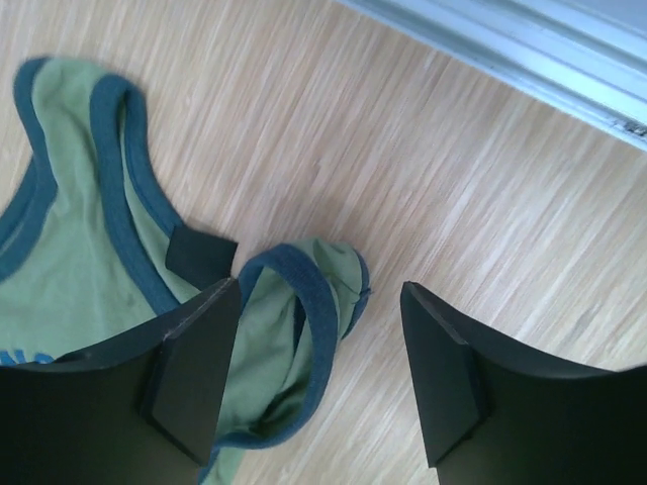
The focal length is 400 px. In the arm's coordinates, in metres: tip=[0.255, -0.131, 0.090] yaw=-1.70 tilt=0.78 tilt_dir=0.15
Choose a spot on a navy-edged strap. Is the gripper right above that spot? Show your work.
Navy-edged strap: pixel (23, 217)
Where the gripper would land: (351, 260)
Error right in the picture ≈ -0.238 m
Error up in the picture ≈ 0.016 m
Picture right, in the arm's axes = (cos(yaw), sin(yaw)) = (cos(-1.70), sin(-1.70)) = (-0.129, -0.992)
Picture up, in the arm's axes = (-sin(yaw), cos(yaw)) = (0.992, -0.129)
Move = error right × picture right + error up × picture up = -0.238 × (-0.129, -0.992) + 0.016 × (0.992, -0.129) = (0.047, 0.234) m
New position = tip + move = (0.255, -0.131) + (0.047, 0.234) = (0.302, 0.103) m
Distance to move = √(0.047² + 0.234²) = 0.239 m
Lined up (within 0.02 m)? 0.239 ≥ 0.02, so no
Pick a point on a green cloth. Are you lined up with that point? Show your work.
Green cloth: pixel (77, 287)
Where the gripper would land: (351, 260)
Error right in the picture ≈ -0.199 m
Error up in the picture ≈ -0.032 m
Picture right, in the arm's axes = (cos(yaw), sin(yaw)) = (cos(-1.70), sin(-1.70)) = (-0.129, -0.992)
Picture up, in the arm's axes = (-sin(yaw), cos(yaw)) = (0.992, -0.129)
Move = error right × picture right + error up × picture up = -0.199 × (-0.129, -0.992) + (-0.032) × (0.992, -0.129) = (-0.006, 0.202) m
New position = tip + move = (0.255, -0.131) + (-0.006, 0.202) = (0.249, 0.071) m
Distance to move = √((-0.006)² + 0.202²) = 0.202 m
Lined up (within 0.02 m)? 0.202 ≥ 0.02, so no
